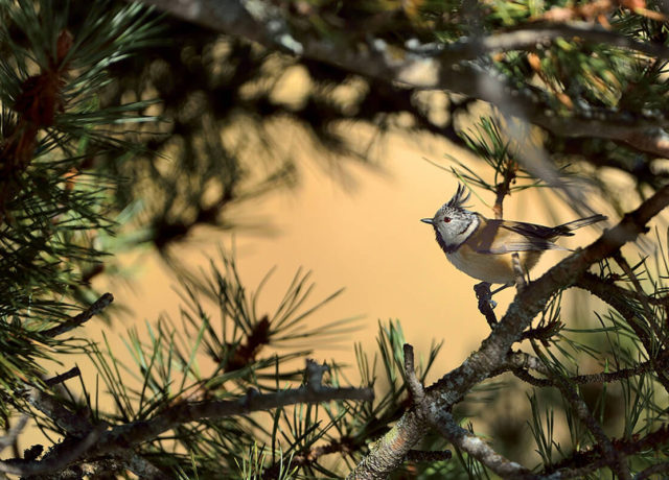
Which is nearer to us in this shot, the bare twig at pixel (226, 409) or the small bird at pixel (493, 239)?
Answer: The bare twig is nearer the lens.
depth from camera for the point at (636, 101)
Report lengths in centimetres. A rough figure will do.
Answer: I'd say 54 centimeters.
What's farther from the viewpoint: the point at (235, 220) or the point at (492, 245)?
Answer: The point at (235, 220) lies farther out.
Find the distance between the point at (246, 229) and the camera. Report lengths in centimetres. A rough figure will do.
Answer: About 99 centimeters.
